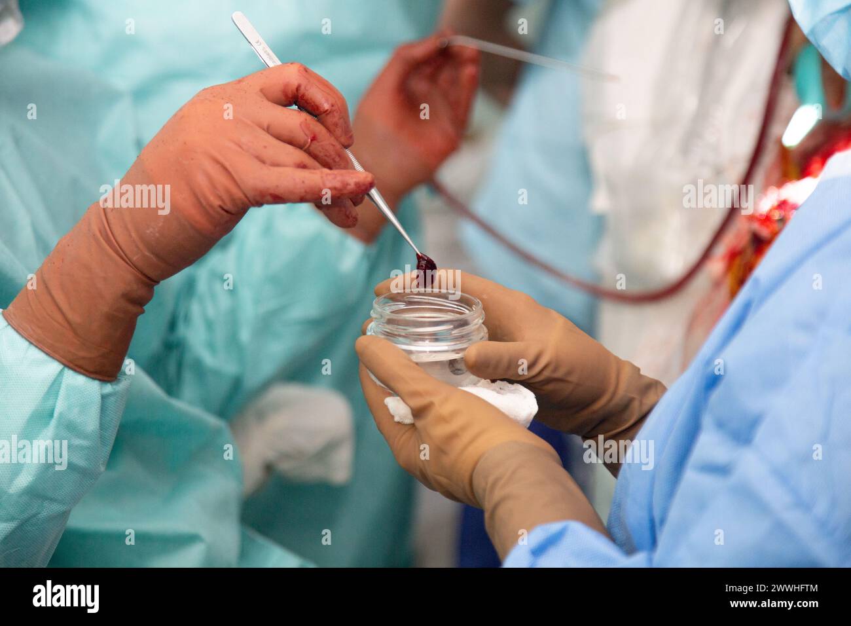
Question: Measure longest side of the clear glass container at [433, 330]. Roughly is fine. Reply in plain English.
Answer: Best guess, 80 millimetres.

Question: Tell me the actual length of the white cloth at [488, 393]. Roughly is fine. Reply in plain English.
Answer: 87 millimetres, roughly.

